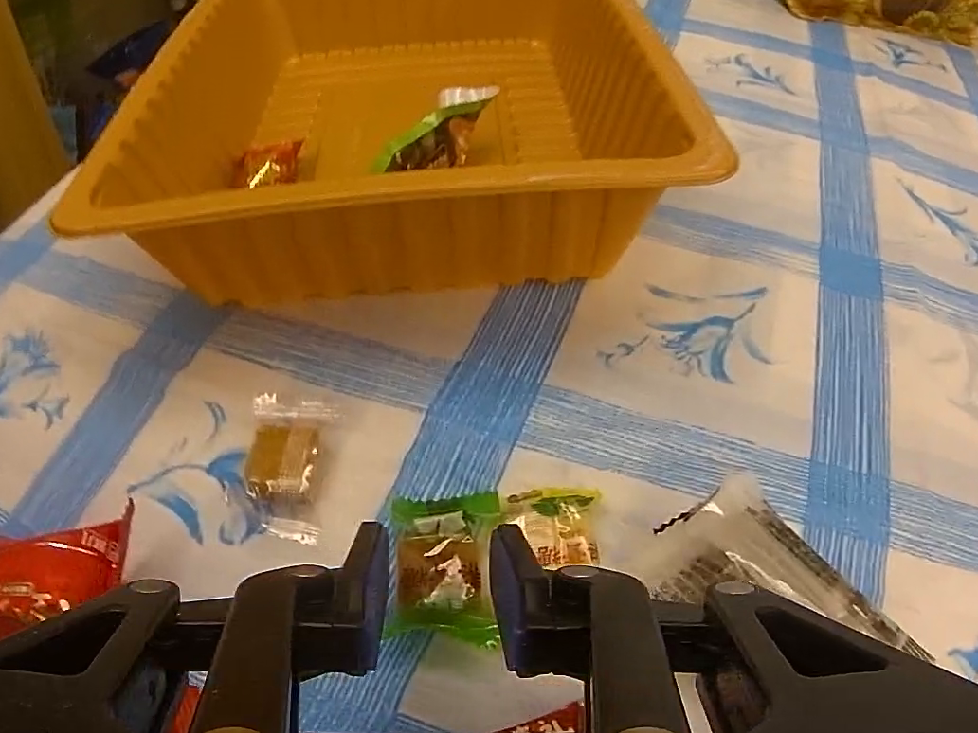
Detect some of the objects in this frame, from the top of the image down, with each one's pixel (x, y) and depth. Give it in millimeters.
green snack packet: [441, 138], 283 mm
red snack packet: [258, 167], 294 mm
clear brown candy packet: [283, 471], 200 mm
green snack packet: [440, 551], 177 mm

